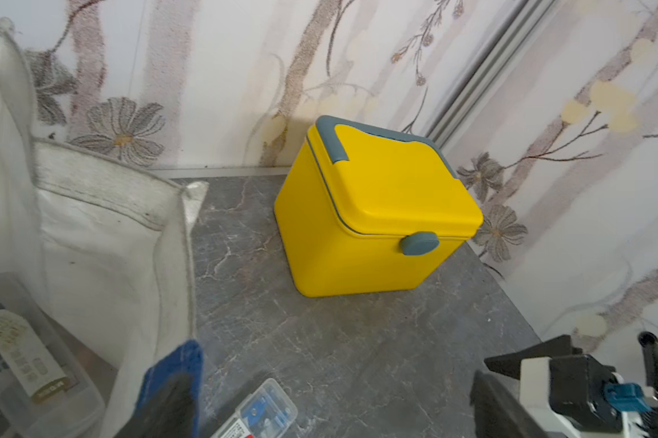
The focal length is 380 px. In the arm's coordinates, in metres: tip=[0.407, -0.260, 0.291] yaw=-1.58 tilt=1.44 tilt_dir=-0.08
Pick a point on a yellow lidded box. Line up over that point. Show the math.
Yellow lidded box: at (369, 212)
Where the gripper would land: below the picture
Error right in the picture ≈ 0.101 m
Error up in the picture ≈ 0.232 m
Picture right, in the arm's axes = (cos(yaw), sin(yaw)) = (cos(-1.58), sin(-1.58)) = (-0.009, -1.000)
Picture up, in the arm's axes = (-sin(yaw), cos(yaw)) = (1.000, -0.009)
Move = error right × picture right + error up × picture up = 0.101 × (-0.009, -1.000) + 0.232 × (1.000, -0.009) = (0.231, -0.103) m
Goal = tip + move = (0.407, -0.260) + (0.231, -0.103) = (0.638, -0.363) m
Distance to move = √(0.231² + (-0.103)²) = 0.253 m
Already lined up (within 0.02 m)? 0.253 ≥ 0.02, so no
